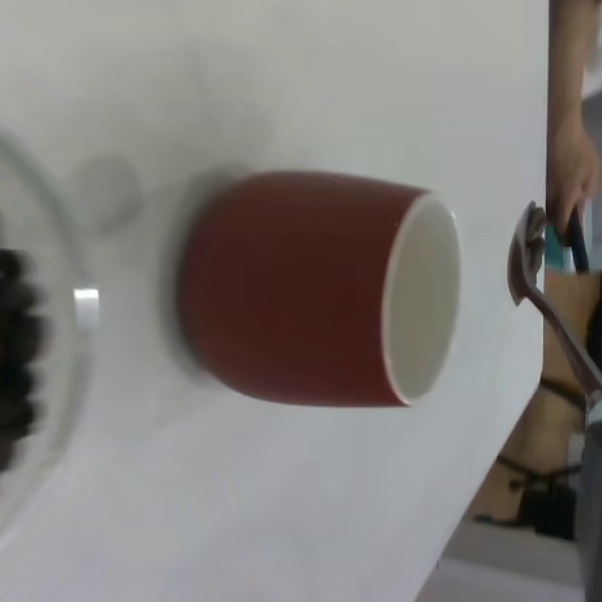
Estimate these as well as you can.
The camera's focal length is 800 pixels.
width of the red cup at (304, 290) ... 0.112 m
the red cup at (304, 290) camera depth ... 0.272 m
